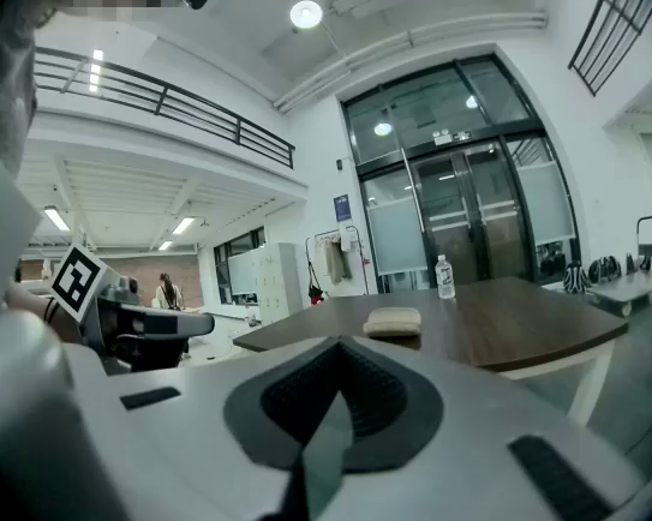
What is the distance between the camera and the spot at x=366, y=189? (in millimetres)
roughly 3228 mm
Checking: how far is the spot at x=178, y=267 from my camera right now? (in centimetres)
roughly 557.8 cm
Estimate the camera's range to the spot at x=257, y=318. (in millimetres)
roughly 4584 mm
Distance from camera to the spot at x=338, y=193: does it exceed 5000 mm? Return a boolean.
false
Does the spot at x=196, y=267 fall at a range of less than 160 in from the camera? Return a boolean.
false
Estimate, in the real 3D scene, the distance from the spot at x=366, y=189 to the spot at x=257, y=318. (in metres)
roughly 4.121 m
